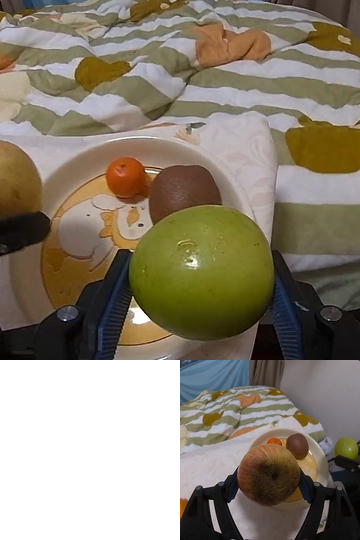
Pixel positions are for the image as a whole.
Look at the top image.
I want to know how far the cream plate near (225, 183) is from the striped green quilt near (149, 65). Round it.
approximately 49 centimeters

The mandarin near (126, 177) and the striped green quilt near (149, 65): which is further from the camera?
the striped green quilt

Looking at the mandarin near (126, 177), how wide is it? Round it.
approximately 4 centimeters

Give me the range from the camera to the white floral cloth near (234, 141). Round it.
approximately 29 centimeters

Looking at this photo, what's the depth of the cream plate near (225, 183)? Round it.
approximately 23 centimeters

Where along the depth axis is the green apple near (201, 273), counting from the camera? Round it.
approximately 9 centimeters

